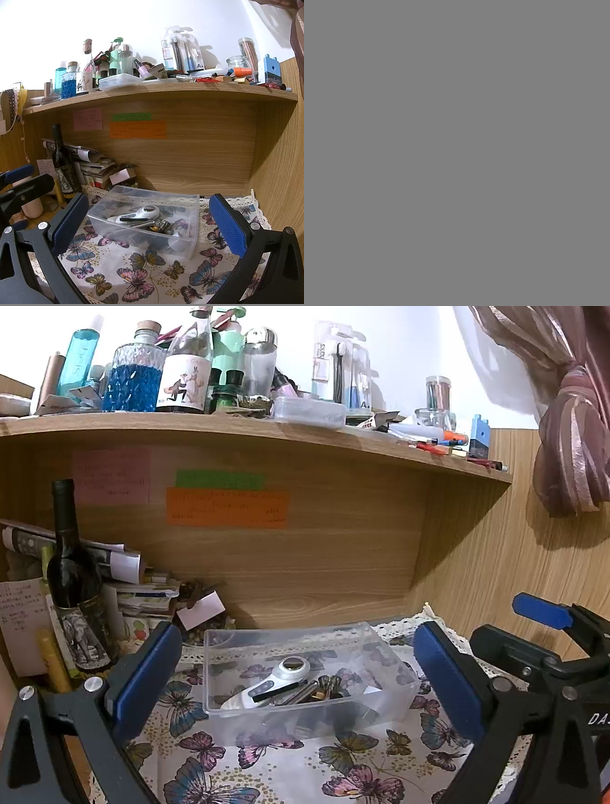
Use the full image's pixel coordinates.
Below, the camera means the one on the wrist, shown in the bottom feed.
[request] Along the viewing direction, how far away is the dark wine bottle located at [74, 587]?
[reply] 22.8 cm
[request] which one is more distant the surface at [403, 632] or the surface at [155, 615]
[reply] the surface at [403, 632]
[request] the surface at [71, 550] or the surface at [403, 371] nearer to camera
[reply] the surface at [71, 550]
